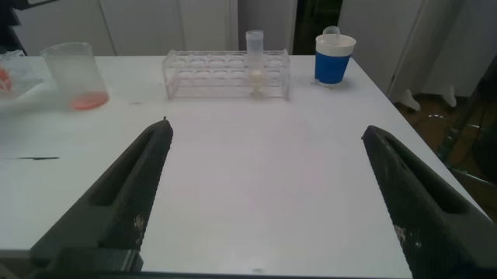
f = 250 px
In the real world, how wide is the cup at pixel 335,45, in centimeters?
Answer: 6.6 cm
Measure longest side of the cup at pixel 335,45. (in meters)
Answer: 0.105 m
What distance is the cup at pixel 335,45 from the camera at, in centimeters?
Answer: 50.2 cm
